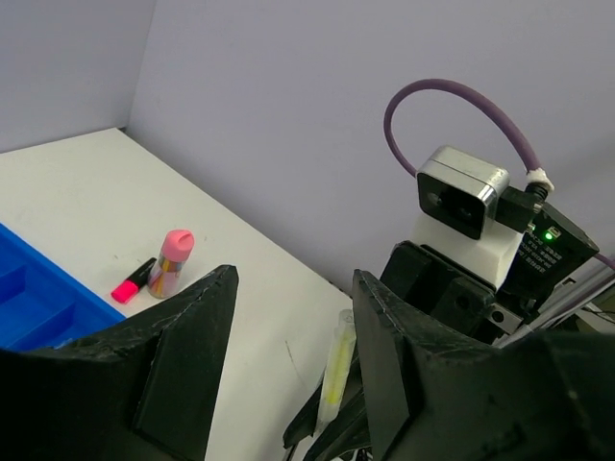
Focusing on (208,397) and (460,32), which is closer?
(208,397)

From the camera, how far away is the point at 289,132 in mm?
778

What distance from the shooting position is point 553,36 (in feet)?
1.815

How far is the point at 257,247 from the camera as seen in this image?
820mm

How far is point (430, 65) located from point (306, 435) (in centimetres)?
62.1

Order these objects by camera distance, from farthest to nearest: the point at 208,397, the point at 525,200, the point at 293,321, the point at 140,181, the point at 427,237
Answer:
the point at 140,181
the point at 293,321
the point at 427,237
the point at 525,200
the point at 208,397

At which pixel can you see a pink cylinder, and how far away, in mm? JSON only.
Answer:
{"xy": [170, 262], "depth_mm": 559}

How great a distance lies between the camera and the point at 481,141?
2.133 ft

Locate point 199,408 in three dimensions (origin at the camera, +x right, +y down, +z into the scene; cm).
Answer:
(-2.9, 4.7, 10.1)

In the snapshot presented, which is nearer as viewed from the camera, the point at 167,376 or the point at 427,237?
the point at 167,376

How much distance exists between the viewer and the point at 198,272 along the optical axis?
69.0 centimetres

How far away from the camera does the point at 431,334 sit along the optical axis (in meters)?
0.082

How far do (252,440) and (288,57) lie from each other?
652mm

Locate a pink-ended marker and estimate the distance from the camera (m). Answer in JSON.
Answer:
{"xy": [133, 280], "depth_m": 0.593}

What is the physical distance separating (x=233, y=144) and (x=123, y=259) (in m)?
0.351

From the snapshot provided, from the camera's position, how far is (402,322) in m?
0.090

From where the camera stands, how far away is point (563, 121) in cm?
59.5

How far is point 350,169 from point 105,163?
0.510 metres

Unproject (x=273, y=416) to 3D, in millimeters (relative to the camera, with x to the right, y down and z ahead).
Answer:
(-51, 271, 557)
